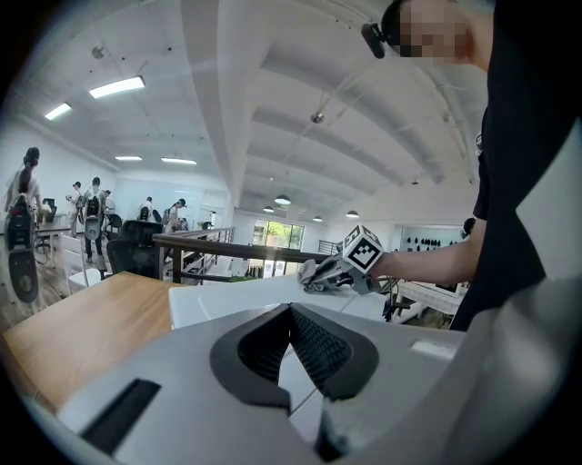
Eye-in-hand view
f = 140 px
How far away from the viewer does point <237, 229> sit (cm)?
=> about 559.1 centimeters
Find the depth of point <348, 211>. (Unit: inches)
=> about 228.4 inches
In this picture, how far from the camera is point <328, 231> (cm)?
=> about 571.6 centimeters
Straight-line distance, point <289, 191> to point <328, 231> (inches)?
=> about 94.8 inches
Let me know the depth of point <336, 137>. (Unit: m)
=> about 2.906 meters
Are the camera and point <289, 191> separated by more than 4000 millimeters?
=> yes
